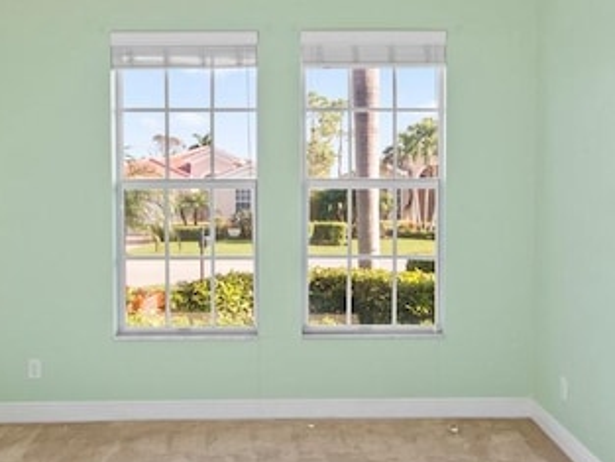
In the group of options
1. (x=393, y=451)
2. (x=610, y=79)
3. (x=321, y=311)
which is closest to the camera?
(x=610, y=79)

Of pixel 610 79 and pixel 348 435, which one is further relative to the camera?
pixel 348 435

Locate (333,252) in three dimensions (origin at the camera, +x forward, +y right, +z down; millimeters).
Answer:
(3788, 167, 132)

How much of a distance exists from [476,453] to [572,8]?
2.37m

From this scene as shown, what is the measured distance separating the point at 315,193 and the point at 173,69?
1146mm

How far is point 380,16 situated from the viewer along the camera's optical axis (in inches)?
142

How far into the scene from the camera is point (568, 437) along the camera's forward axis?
3113 millimetres

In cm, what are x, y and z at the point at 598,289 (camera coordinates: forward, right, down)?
(281, 138, 28)

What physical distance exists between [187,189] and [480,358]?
2092 mm

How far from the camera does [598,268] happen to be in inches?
110

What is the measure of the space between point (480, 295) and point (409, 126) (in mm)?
1133

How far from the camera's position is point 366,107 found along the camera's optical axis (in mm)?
3720

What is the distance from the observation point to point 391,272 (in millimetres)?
3798

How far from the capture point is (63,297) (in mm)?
3757

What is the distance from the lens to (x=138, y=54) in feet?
12.0

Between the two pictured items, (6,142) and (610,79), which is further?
(6,142)

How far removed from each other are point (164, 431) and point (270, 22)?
2.48m

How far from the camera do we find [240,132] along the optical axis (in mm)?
3742

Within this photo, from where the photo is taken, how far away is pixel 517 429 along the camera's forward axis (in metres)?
3.48

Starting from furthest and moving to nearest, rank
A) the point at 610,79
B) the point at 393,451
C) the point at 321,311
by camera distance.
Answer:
the point at 321,311
the point at 393,451
the point at 610,79

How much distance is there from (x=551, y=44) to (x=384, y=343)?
6.60ft

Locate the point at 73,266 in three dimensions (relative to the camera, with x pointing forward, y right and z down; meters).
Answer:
(3.75, -1.40, 0.21)
